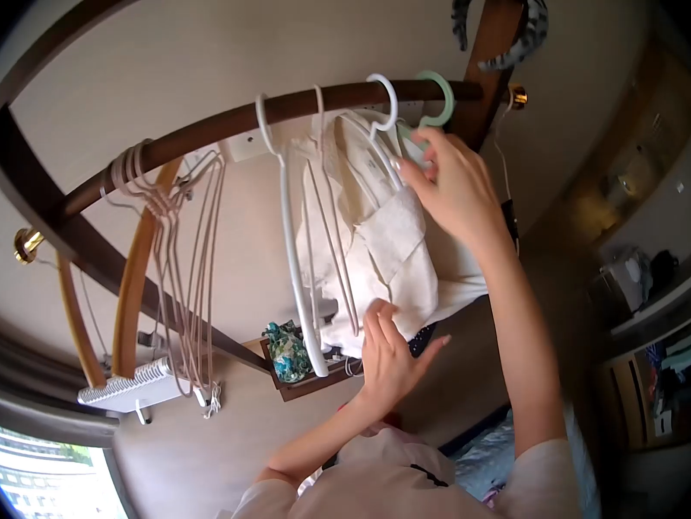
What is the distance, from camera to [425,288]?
0.32 m

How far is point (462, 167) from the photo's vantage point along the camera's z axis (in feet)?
0.68

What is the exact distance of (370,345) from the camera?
33.7cm

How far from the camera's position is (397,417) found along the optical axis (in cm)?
125.5

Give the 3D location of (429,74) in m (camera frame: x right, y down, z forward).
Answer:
(0.103, -0.227, 0.258)

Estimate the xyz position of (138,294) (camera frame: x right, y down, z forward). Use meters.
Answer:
(-0.216, 0.035, 0.216)

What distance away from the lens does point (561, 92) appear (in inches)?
59.80

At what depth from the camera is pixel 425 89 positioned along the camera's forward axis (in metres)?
0.26

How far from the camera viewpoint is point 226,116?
0.20m

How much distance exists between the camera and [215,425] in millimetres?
1163

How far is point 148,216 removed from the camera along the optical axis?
0.25 m
